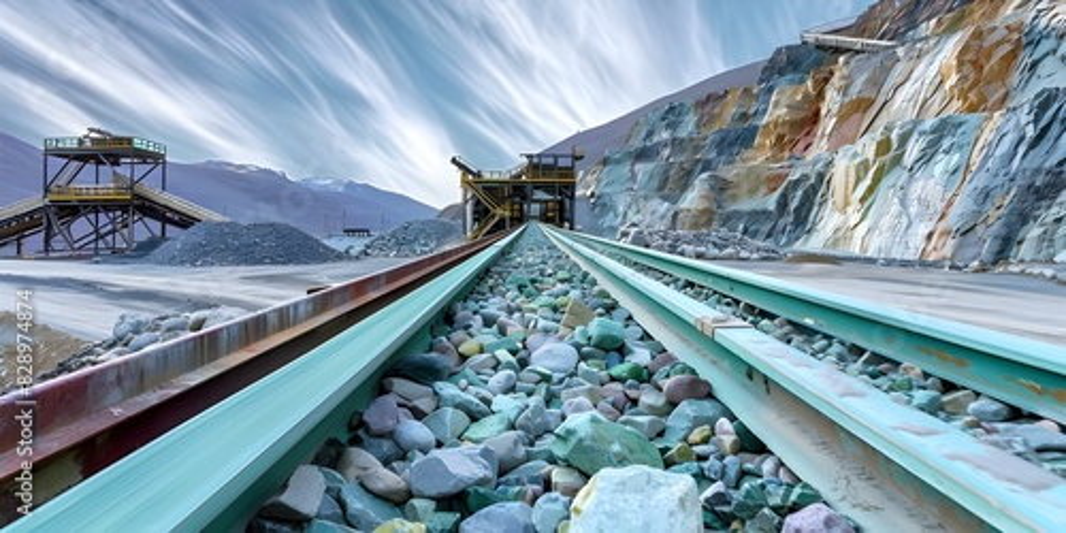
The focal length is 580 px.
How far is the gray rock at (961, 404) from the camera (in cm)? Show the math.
Edge pixels: (941, 398), (976, 398)
Physical span ≈ 10.4 cm
Span in the image = 976 − 941 = 35 px
Depth = focal length × physical span ÷ span in the image = 580 × 10.4 ÷ 35 = 172.3 cm
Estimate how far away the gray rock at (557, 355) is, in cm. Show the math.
Edge pixels: (531, 353), (576, 366)
Physical span ≈ 18.1 cm
Span in the image = √((576 − 531)² + (366 − 353)²) = 47 px
Depth = focal length × physical span ÷ span in the image = 580 × 18.1 ÷ 47 = 223.4 cm
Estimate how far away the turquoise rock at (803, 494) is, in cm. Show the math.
Edge pixels: (788, 507), (821, 496)
Physical span ≈ 6.4 cm
Span in the image = √((821 − 788)² + (507 − 496)²) = 35 px
Depth = focal length × physical span ÷ span in the image = 580 × 6.4 ÷ 35 = 106.1 cm
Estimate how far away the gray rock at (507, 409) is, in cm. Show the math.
Edge pixels: (490, 405), (527, 405)
Physical span ≈ 10.6 cm
Span in the image = 527 − 490 = 37 px
Depth = focal length × physical span ÷ span in the image = 580 × 10.6 ÷ 37 = 166.2 cm
